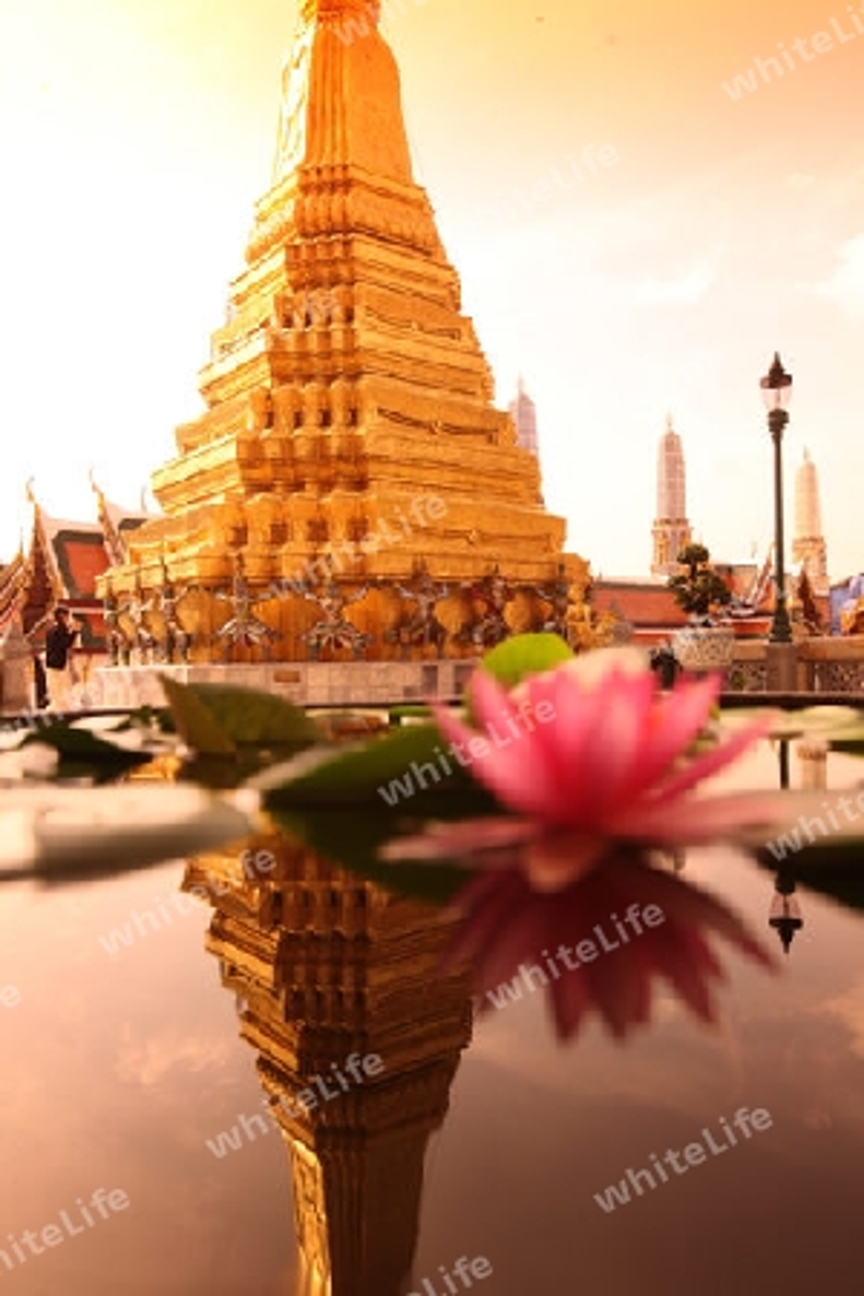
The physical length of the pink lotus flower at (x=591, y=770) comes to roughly 6 inches.
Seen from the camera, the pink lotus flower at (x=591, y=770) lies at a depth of 20 inches.
